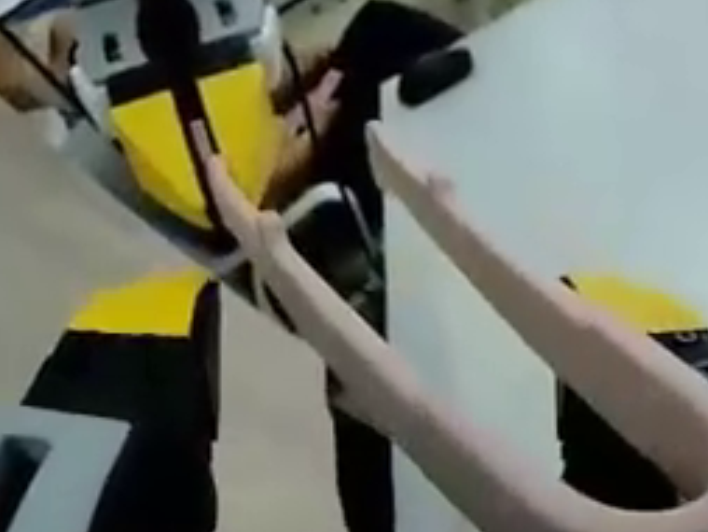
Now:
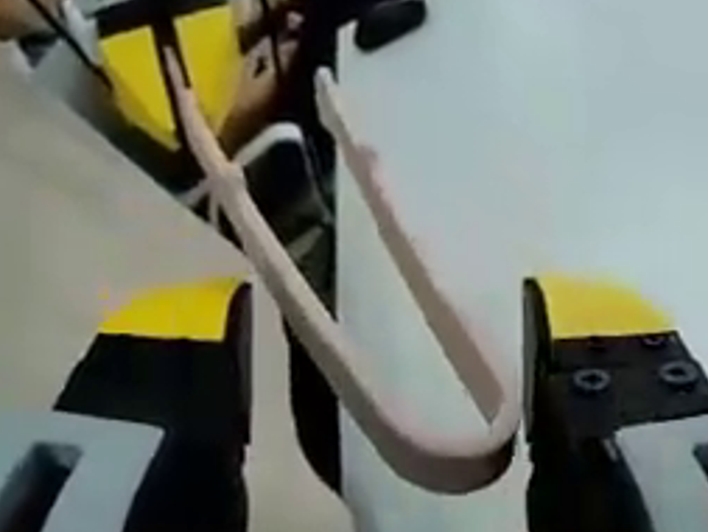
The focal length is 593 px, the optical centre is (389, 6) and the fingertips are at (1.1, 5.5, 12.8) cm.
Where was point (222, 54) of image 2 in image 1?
[253, 117]
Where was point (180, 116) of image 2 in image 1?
[208, 183]
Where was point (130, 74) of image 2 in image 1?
[147, 144]
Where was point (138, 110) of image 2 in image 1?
[159, 185]
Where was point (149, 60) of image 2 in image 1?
[170, 127]
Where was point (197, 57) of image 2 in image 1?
[224, 121]
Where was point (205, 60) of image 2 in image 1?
[234, 124]
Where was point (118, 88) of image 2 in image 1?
[135, 160]
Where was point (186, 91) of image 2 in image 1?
[213, 157]
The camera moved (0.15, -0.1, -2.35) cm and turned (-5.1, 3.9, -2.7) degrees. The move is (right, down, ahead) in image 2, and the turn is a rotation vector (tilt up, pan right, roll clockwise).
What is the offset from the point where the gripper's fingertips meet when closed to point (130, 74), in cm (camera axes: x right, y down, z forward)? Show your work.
Same point in image 1: (147, 144)
Lens distortion: significant, but it mostly cancels in the depth
Without the rotation = (147, 144) rotated by (5.1, -3.9, 2.7) degrees = (98, 80)
Shift in x = 98 - 130 = -32 px
Pixels from centre = 98 - 389 = -291 px
Depth = (focal length * move right - pixels from centre * move ahead) / shift = (593 * 0.15 - (-291) * (-2.35)) / (-32) = (88.95 - 683.85) / (-32) = -594.9 / (-32) = 18.6 cm
Right of the camera: about -8.8 cm
Down from the camera: about 2.3 cm
From the fingertips = (right, down, depth) - fingertips = (-8.8, 2.3, 18.6) - (1.1, 5.5, 12.8) = (-9.9, -3.2, 5.8) cm
Between the fingers? no
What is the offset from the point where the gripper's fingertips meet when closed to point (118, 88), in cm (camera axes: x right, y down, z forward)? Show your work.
Same point in image 1: (135, 160)
Lens distortion: significant, but it mostly cancels in the depth
Without the rotation = (135, 160) rotated by (5.1, -3.9, 2.7) degrees = (85, 96)
Shift in x = 85 - 118 = -33 px
Pixels from centre = 85 - 389 = -304 px
Depth = (focal length * move right - pixels from centre * move ahead) / shift = (593 * 0.15 - (-304) * (-2.35)) / (-33) = (88.95 - 714.4) / (-33) = -625.45 / (-33) = 19.0 cm
Right of the camera: about -9.4 cm
Down from the camera: about 2.8 cm
From the fingertips = (right, down, depth) - fingertips = (-9.4, 2.8, 19.0) - (1.1, 5.5, 12.8) = (-10.5, -2.7, 6.2) cm
Between the fingers? no
